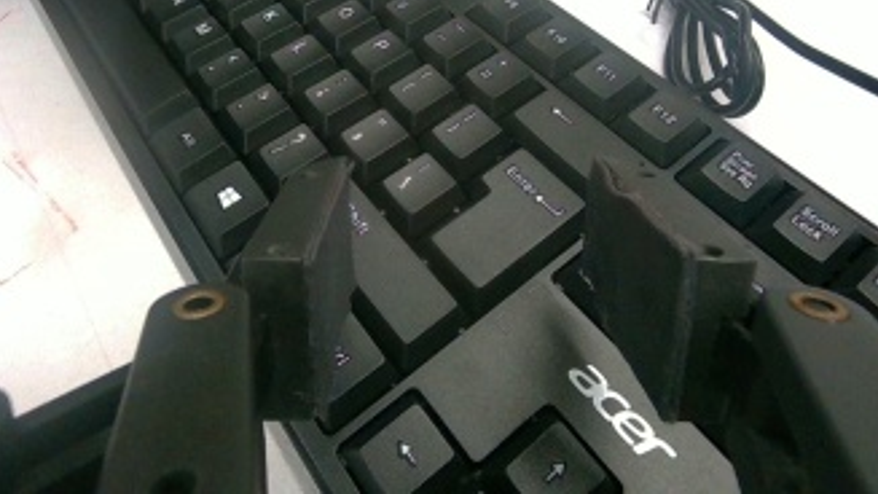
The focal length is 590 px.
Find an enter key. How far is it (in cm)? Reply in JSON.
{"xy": [519, 226], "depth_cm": 13.2}
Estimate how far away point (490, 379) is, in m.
0.117
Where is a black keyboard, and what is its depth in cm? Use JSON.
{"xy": [291, 30], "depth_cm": 17.6}
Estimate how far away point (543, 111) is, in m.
0.150
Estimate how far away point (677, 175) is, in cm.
14.1
